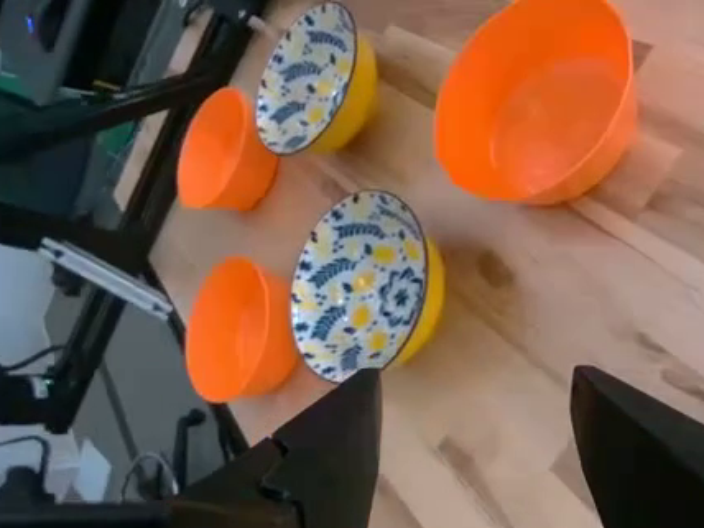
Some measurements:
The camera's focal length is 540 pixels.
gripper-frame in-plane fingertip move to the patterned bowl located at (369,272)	left 57 mm / down 62 mm
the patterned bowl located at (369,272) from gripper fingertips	280 mm
